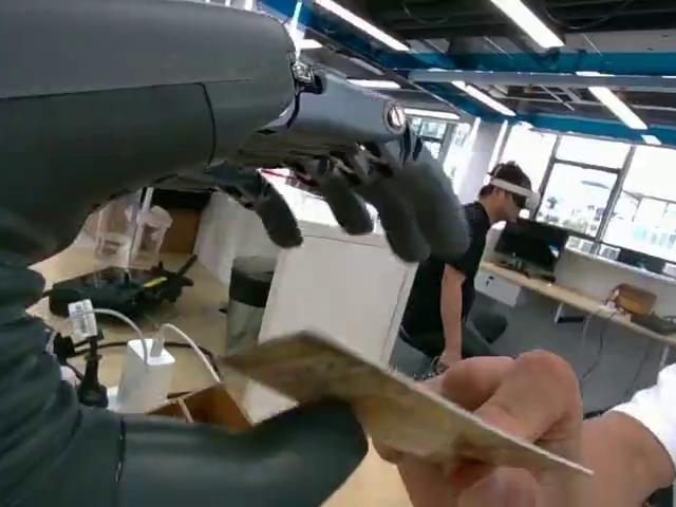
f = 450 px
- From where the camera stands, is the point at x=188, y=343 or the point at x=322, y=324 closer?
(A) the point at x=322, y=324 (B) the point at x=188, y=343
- A
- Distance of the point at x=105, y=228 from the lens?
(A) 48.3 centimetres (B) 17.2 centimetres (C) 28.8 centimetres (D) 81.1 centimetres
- D
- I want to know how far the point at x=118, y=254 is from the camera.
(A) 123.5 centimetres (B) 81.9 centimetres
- B
